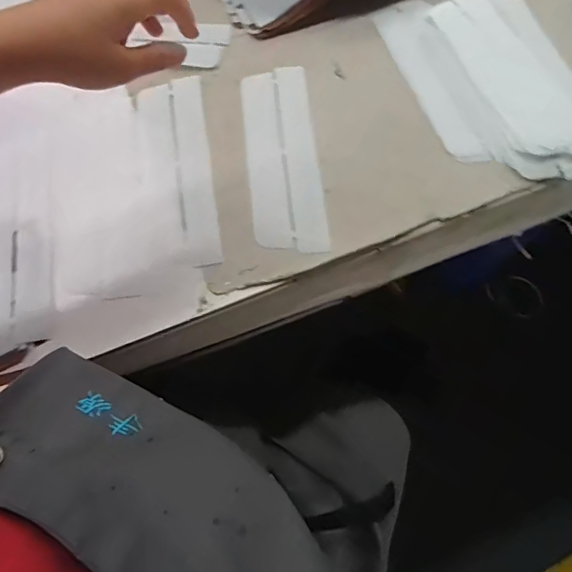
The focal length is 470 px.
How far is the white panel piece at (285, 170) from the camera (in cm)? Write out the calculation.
Endpoints: (277, 68), (303, 253)
Real span ≈ 18.9 cm
Apparent span = √((303 - 277)² + (253 - 68)²) = 187 px
Depth = focal length × real span / apparent span = 470 × 18.9 / 187 = 47.5 cm
